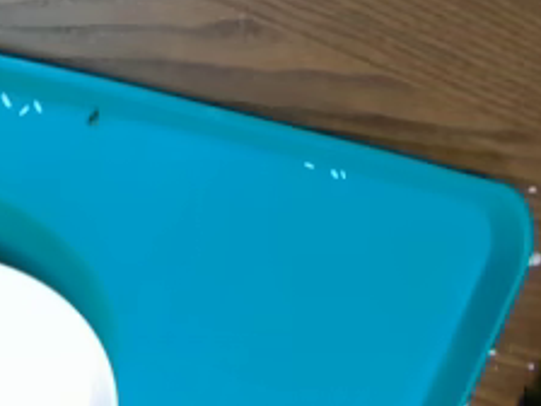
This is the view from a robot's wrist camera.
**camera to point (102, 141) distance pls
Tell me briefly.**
That's 30.9 centimetres.

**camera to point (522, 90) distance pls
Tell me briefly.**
That's 42.3 centimetres.

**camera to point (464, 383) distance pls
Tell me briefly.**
That's 47.1 centimetres.

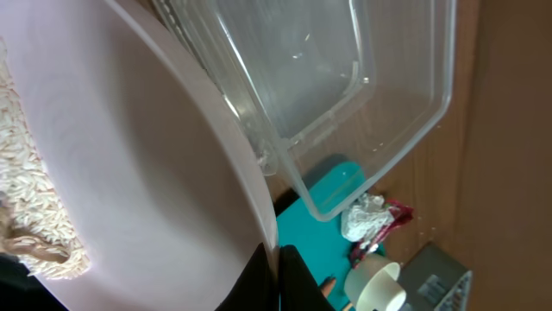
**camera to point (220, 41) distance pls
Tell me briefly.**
That's 23.7 centimetres.

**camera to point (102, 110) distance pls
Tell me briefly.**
That's 11.6 centimetres.

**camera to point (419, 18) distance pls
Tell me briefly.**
That's 25.0 centimetres.

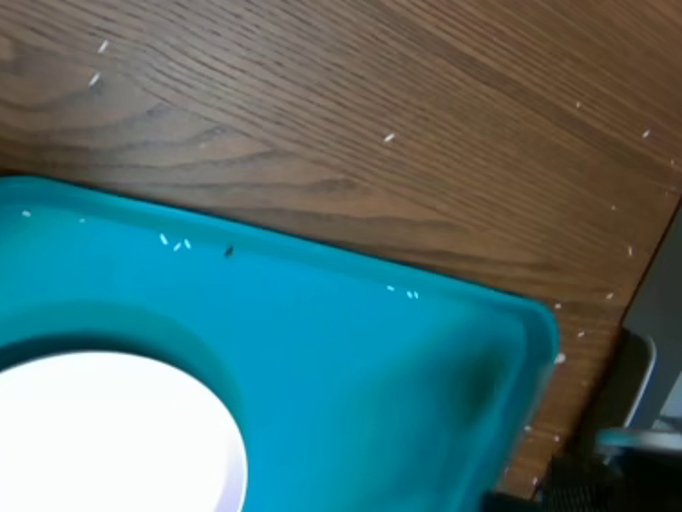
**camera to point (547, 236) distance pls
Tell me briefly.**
That's 42.2 centimetres.

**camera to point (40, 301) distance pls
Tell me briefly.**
That's 26.4 centimetres.

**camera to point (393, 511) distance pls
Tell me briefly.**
That's 43.2 centimetres.

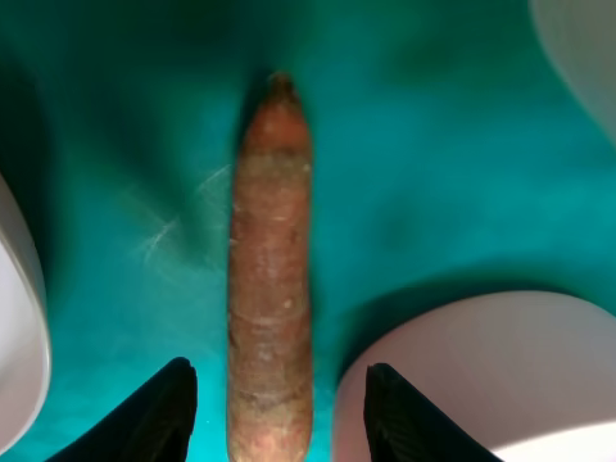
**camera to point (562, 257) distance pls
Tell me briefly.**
That's 12.4 centimetres.

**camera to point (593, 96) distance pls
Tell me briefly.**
That's 9.2 centimetres.

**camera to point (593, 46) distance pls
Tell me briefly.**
That's 8.3 centimetres.

